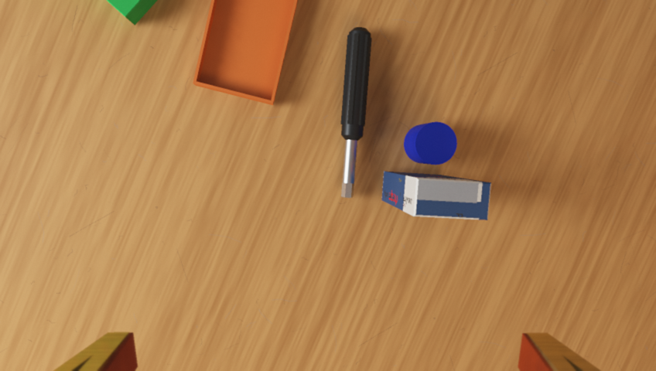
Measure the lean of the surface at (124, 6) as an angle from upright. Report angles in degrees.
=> Roughly 90°.
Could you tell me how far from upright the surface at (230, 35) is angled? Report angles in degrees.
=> Roughly 90°.
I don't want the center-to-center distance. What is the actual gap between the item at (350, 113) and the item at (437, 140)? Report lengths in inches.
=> Roughly 1.2 in.
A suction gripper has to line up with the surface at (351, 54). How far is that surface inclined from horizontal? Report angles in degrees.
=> Roughly 50°.
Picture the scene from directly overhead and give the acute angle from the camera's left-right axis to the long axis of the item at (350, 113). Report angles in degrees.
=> Roughly 86°.
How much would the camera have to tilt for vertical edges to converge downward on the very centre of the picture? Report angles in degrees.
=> Roughly 7°.
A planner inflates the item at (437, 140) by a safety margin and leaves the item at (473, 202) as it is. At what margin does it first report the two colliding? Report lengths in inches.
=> Roughly 0.3 in.
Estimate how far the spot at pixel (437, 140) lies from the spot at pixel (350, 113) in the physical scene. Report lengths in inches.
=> Roughly 2.3 in.
